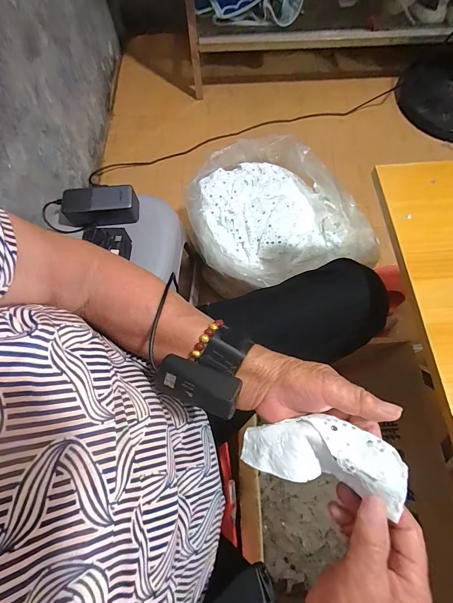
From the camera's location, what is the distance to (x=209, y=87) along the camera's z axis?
1.105 meters

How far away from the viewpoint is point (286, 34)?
0.956m

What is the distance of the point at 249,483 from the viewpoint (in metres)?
0.528

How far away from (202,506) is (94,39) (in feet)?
4.026

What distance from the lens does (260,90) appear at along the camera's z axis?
3.534ft

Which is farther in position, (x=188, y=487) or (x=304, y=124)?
(x=304, y=124)

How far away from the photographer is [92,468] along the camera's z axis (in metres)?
0.187

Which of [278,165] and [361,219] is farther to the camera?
[278,165]

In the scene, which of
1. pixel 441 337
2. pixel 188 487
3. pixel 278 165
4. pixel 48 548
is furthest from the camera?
pixel 278 165

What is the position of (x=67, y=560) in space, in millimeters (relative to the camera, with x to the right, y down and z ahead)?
(-83, 134, 164)

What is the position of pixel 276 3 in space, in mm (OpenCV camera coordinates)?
(148, -878, 930)

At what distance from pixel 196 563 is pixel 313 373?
0.193 m

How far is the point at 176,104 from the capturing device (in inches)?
42.52

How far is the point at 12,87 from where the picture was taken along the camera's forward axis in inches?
24.75

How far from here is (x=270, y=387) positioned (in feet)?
0.923

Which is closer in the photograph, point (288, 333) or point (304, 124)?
point (288, 333)

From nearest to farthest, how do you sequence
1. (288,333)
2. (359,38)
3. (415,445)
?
1. (288,333)
2. (415,445)
3. (359,38)

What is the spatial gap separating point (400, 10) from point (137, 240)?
101.9 centimetres

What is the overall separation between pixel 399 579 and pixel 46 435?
26.1cm

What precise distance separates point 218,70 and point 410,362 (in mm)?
1137

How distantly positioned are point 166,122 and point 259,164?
520mm

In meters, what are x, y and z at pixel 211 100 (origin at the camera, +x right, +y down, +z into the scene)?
(-0.051, -0.689, 1.080)

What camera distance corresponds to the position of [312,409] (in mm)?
275
